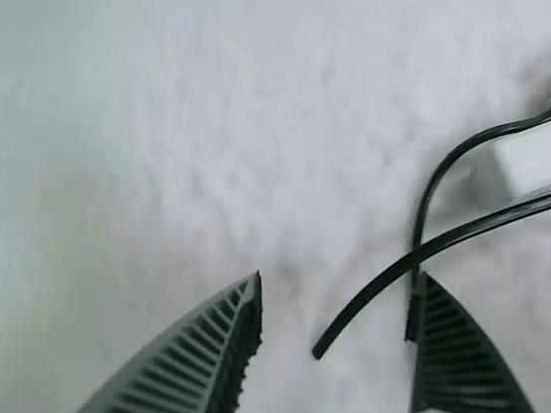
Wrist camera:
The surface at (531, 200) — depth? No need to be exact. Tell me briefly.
The surface at (531, 200) sits 0.14 meters from the camera.
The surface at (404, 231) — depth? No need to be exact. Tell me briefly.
The surface at (404, 231) sits 0.16 meters from the camera.
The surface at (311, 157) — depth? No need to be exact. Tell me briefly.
The surface at (311, 157) sits 0.17 meters from the camera.
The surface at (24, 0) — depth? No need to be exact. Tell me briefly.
The surface at (24, 0) sits 0.21 meters from the camera.
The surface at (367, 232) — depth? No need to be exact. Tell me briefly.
The surface at (367, 232) sits 0.17 meters from the camera.
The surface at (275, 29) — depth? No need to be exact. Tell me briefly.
The surface at (275, 29) sits 0.18 meters from the camera.
